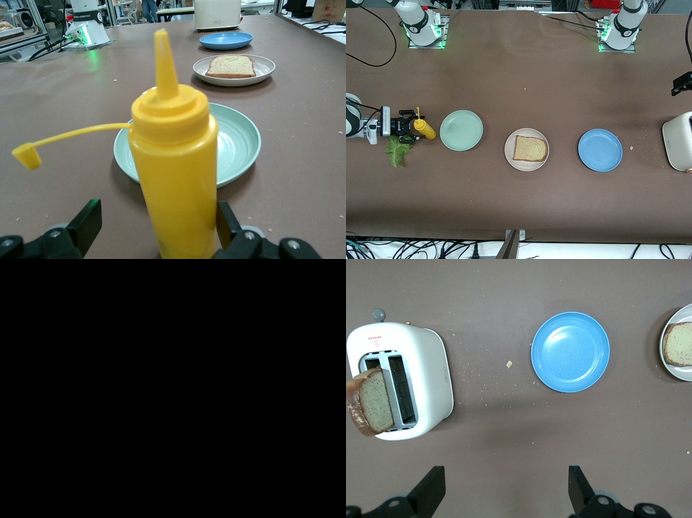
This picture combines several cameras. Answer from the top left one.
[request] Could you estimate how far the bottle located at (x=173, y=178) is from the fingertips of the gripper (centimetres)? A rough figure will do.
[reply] 8 centimetres
